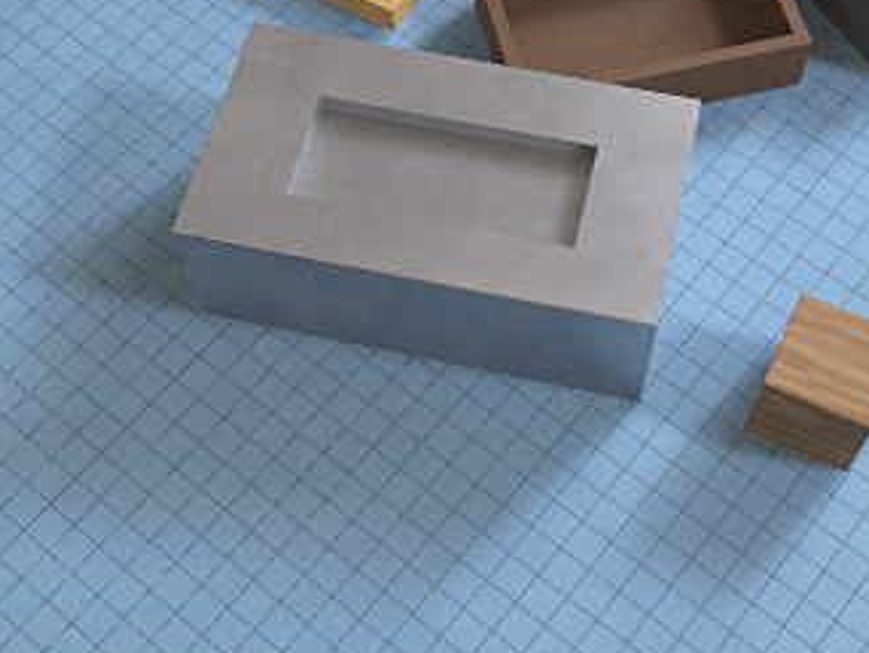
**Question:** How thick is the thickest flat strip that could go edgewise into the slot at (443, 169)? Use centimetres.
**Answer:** 4cm

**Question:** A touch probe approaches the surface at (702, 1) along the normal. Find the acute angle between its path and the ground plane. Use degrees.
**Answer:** 90 deg

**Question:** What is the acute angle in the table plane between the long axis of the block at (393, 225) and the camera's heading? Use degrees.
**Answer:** 72 deg

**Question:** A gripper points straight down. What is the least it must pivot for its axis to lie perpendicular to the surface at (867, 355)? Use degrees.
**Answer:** 0 deg

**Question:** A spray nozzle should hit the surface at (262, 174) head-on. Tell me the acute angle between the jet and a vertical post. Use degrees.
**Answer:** 0 deg

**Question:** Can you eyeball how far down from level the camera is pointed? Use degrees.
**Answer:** 62 deg

